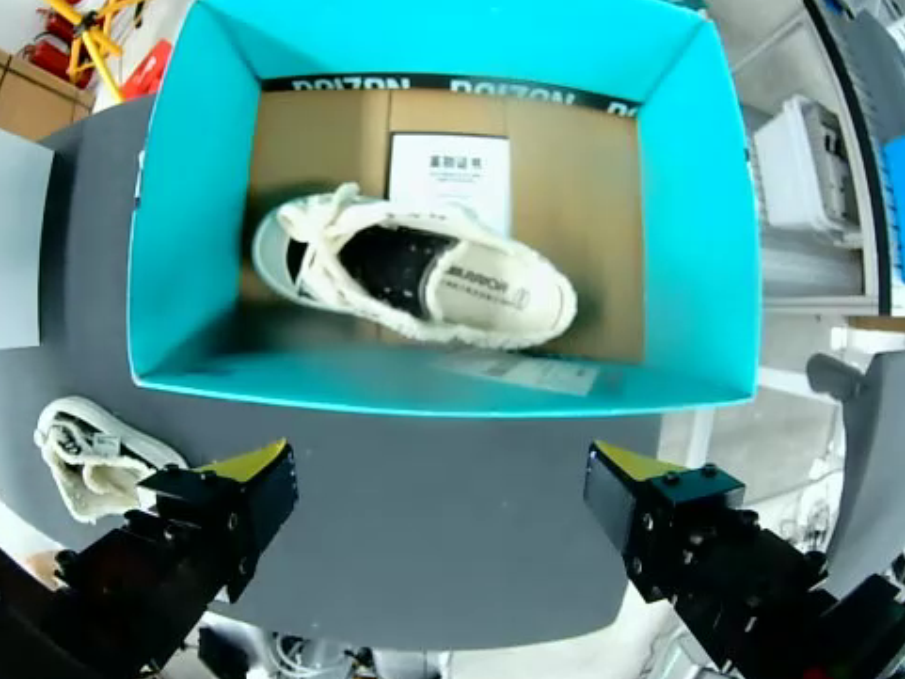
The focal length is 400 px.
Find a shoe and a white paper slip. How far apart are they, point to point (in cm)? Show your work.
Shoe: pixel (435, 277), depth ≈ 25.7 cm
White paper slip: pixel (435, 170), depth ≈ 34.4 cm
Offset across the image ≈ 10.6 cm
Depth offset = 34.4 − 25.7 = 8.7 cm
Straight-line distance = √(offset across the image² + depth offset²) = √(10.6² + 8.7²) = 13.7 cm
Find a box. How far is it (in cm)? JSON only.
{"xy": [264, 38], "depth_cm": 25.2}
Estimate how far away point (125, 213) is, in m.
0.344
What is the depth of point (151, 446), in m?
0.342
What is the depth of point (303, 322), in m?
0.341
